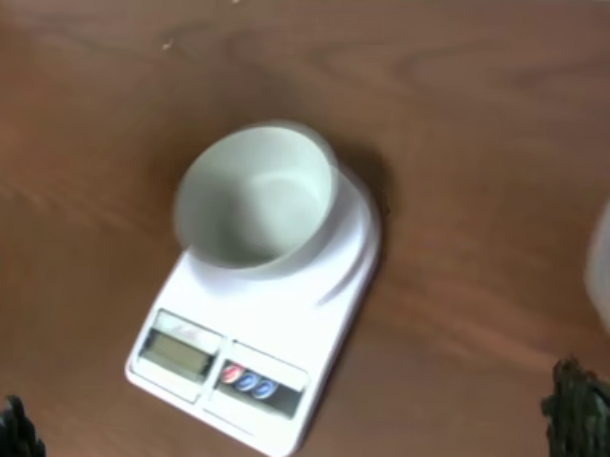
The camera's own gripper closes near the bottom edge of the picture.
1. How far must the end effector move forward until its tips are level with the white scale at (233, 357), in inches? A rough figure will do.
10 inches
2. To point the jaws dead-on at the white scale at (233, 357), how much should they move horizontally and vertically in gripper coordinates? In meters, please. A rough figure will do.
Left 0.03 meters; down 0.16 meters
